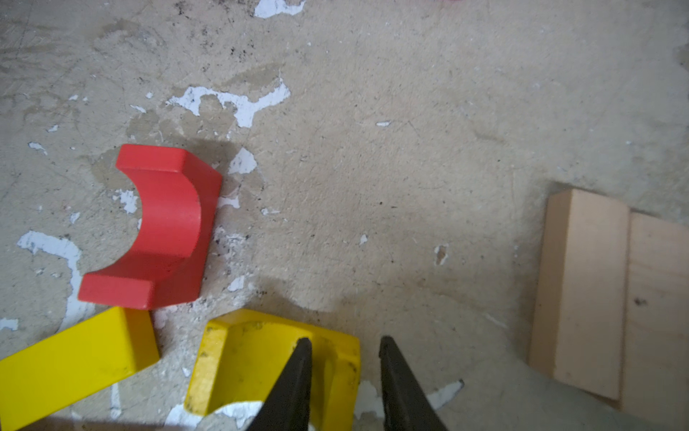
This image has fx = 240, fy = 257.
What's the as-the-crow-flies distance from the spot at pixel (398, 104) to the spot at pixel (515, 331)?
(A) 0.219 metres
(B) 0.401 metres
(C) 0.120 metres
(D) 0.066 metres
C
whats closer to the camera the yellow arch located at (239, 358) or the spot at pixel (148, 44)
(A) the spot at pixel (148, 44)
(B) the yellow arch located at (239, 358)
B
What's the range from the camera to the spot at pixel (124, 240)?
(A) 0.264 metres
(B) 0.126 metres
B
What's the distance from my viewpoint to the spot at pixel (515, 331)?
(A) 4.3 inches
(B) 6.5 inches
A
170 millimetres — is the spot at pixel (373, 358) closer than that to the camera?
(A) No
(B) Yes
B
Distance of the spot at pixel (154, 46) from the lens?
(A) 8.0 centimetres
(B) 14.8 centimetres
B
